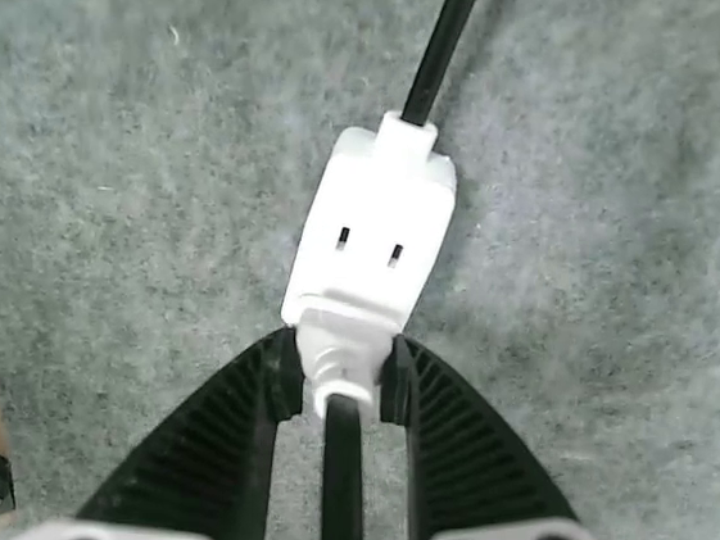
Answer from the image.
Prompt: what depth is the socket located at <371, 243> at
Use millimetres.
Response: The depth is 133 mm.

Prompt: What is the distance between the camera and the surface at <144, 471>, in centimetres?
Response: Looks like 8.5 cm.

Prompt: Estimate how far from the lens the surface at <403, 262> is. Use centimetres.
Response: 13.4 cm or so.

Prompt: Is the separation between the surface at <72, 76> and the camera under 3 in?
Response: No.

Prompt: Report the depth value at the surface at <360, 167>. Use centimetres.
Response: Close to 12.5 cm.

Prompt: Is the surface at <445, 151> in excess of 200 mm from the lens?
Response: No.

